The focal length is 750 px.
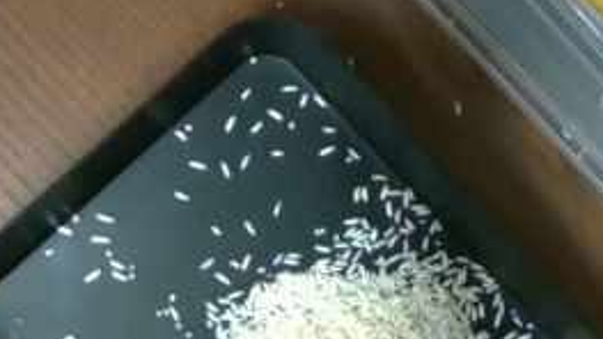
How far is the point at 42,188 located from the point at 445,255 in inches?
6.49

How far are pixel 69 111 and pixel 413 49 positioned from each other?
0.462 ft

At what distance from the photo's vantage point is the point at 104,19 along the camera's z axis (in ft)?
1.005

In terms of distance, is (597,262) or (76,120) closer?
(76,120)

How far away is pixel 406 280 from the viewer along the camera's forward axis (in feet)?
1.045

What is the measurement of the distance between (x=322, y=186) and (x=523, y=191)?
0.298ft

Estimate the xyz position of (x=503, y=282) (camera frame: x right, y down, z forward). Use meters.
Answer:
(0.090, 0.050, 0.322)

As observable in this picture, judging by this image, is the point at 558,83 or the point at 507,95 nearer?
the point at 558,83

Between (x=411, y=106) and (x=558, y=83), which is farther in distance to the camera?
(x=411, y=106)

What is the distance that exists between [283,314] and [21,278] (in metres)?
0.100

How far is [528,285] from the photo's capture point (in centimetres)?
32.1

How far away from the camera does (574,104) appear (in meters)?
0.300

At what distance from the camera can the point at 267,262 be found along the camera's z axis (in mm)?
313

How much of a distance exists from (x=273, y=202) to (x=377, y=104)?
59 millimetres

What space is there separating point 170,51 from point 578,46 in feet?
0.525

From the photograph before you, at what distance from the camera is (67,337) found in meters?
0.306

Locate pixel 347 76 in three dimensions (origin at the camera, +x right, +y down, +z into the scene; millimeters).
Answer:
(20, -39, 311)

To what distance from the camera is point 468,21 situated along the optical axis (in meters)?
0.314

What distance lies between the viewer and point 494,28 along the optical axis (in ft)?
0.995

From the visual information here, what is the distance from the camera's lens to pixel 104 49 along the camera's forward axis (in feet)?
1.006

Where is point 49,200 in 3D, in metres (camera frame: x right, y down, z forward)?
(-0.092, 0.011, 0.296)
